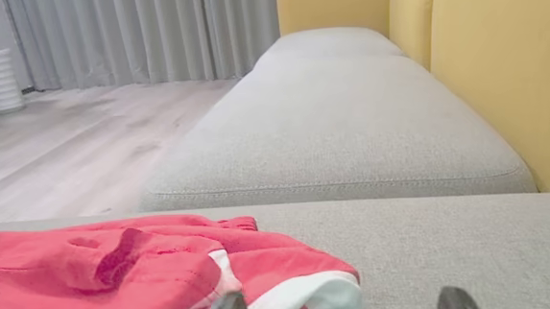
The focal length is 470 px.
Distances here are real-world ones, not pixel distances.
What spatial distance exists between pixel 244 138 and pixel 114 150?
160.0cm

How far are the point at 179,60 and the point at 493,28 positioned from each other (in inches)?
128.13

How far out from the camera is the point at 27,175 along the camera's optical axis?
6.524 ft

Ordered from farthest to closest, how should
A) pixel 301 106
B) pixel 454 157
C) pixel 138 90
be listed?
pixel 138 90, pixel 301 106, pixel 454 157

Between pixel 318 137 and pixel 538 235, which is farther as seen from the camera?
pixel 318 137

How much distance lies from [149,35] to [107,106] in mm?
900

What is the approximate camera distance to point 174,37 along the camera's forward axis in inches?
153.01

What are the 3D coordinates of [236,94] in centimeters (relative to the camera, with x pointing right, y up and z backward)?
(-8.5, 13.2, -116.6)

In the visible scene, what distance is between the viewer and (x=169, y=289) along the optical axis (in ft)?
0.712

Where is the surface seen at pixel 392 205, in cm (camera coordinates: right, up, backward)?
(10.7, -4.5, -42.6)

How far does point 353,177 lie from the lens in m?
0.613

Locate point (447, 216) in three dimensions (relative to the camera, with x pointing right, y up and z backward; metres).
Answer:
(0.146, -0.050, -0.388)

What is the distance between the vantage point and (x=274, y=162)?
65.9 centimetres

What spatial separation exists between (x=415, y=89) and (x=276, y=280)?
0.843m

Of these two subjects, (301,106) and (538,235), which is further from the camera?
(301,106)

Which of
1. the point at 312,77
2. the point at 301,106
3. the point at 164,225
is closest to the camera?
the point at 164,225

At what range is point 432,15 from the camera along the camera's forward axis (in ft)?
5.272

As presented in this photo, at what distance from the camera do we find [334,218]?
406 millimetres

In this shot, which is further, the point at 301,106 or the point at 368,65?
the point at 368,65

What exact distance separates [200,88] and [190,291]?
11.226 ft

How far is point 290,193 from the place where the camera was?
2.024 feet

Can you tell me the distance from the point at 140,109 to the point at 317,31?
1.157 meters

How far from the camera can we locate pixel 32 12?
3962 mm
